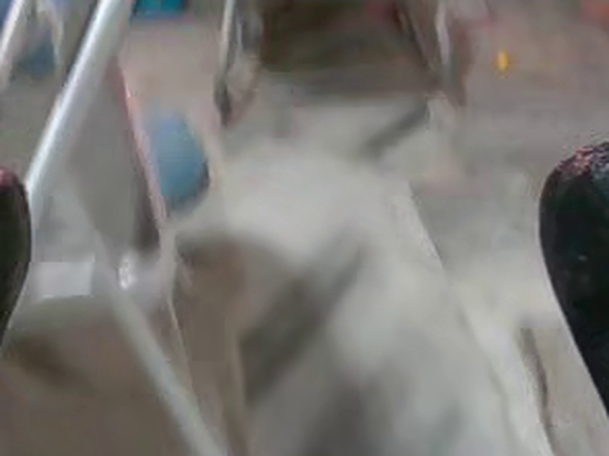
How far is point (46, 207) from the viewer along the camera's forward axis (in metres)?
0.641

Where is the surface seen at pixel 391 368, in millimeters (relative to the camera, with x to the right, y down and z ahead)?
(112, 185, 1145)

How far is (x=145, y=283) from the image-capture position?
0.740m

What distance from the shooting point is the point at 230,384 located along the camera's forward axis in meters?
1.123

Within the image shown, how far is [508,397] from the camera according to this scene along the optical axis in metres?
1.108

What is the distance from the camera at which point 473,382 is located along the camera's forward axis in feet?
3.695

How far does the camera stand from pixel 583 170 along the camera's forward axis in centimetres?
9.4

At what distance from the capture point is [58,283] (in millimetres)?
712

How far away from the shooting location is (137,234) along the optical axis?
76.2cm

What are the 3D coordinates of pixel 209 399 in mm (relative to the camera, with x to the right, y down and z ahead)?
(-126, 222, 1104)

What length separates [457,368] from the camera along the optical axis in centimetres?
114.5

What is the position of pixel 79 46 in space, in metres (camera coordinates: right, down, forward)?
(-0.164, -0.132, 0.589)
